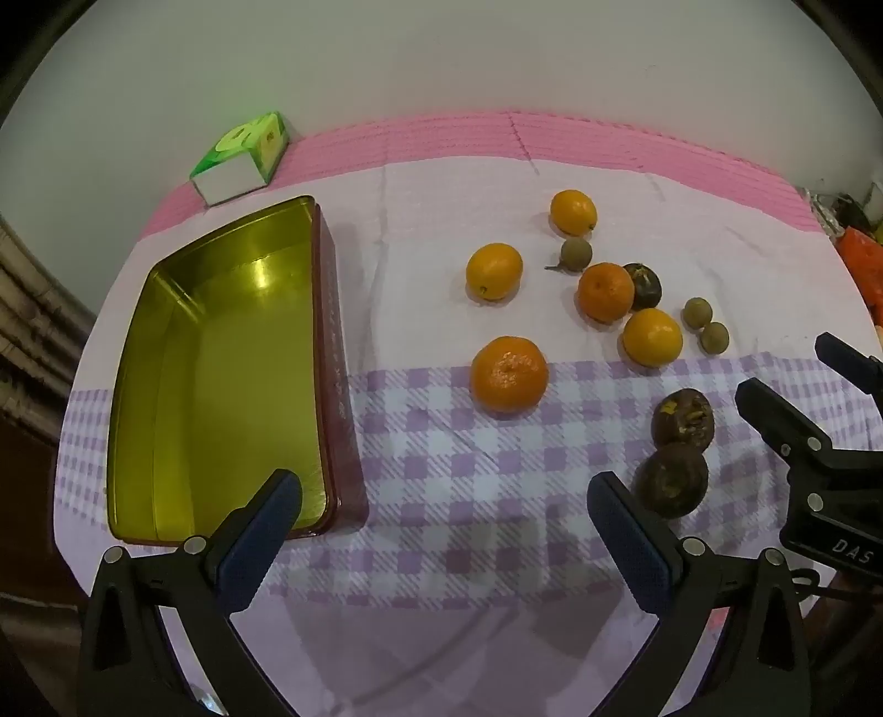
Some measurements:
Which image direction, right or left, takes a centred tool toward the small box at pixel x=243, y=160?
left
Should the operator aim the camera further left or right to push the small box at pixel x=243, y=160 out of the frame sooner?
right
